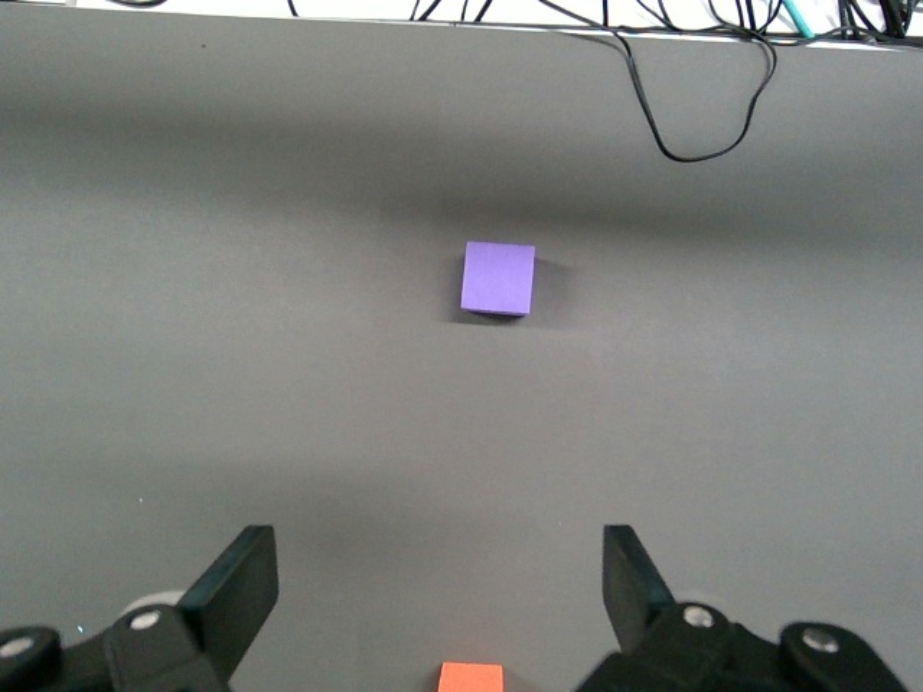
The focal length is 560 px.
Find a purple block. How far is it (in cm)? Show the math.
Location: (498, 267)
Edge pixels: (495, 313), (501, 244)
Size in the image = √((501 - 495)² + (313 - 244)²) = 69 px
Real size ≈ 6.0 cm
Depth = focal length × real size / size in the image = 560 × 6.0 / 69 = 48.7 cm
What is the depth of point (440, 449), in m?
0.554
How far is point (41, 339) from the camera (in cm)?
57.4
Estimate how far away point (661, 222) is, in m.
0.539
